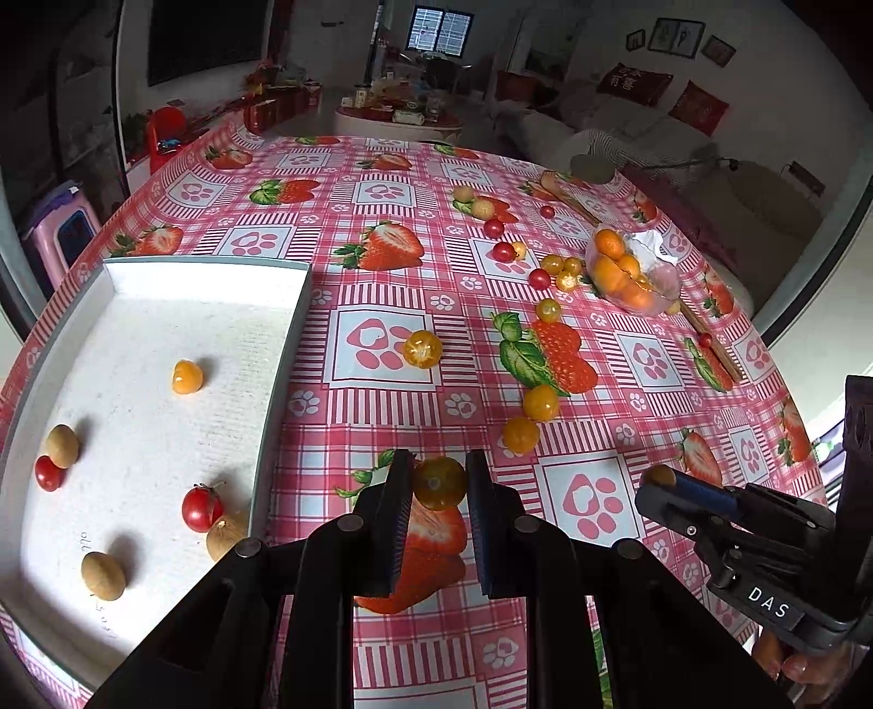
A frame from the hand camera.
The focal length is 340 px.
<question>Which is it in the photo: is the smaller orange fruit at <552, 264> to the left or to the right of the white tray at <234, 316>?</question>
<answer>right</answer>
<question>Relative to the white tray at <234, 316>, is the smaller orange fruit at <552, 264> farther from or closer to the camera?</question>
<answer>farther</answer>
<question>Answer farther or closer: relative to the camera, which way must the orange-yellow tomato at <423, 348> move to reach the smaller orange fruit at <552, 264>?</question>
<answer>farther</answer>
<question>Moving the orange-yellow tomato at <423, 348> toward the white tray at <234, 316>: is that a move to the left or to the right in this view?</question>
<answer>left</answer>
